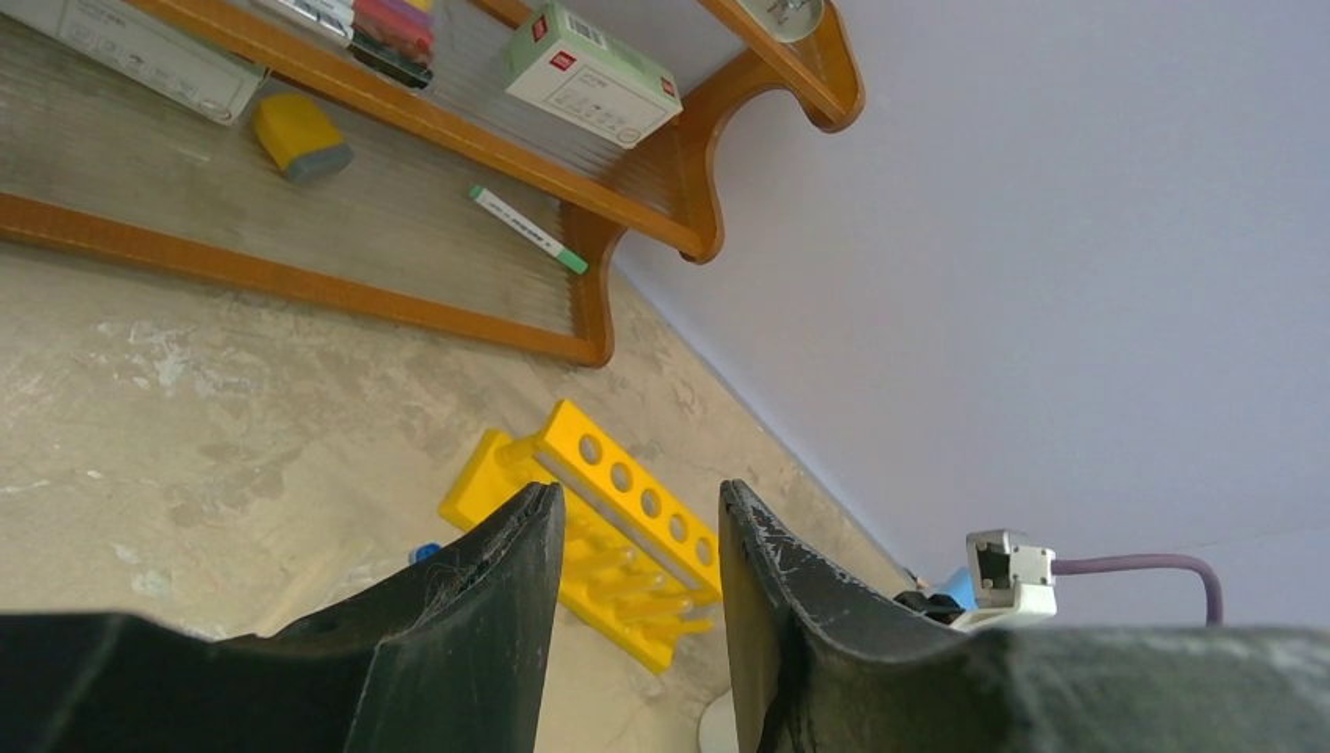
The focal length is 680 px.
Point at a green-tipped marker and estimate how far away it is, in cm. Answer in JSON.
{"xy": [526, 228], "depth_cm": 57.6}
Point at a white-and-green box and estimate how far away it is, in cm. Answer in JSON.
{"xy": [590, 74], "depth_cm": 41.8}
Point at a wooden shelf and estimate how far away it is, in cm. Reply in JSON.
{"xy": [471, 149], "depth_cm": 38.1}
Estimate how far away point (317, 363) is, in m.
0.432
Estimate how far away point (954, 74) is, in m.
0.514
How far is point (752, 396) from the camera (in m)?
0.806
